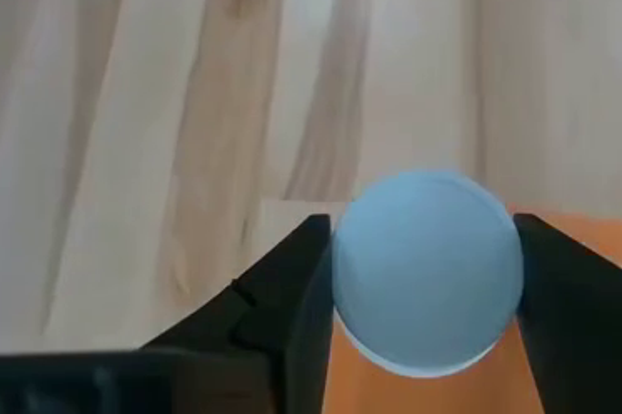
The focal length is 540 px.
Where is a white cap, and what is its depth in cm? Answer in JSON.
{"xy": [427, 249], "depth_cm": 9.7}
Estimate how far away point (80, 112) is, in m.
0.26
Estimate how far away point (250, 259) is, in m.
0.24
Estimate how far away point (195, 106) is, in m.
0.26
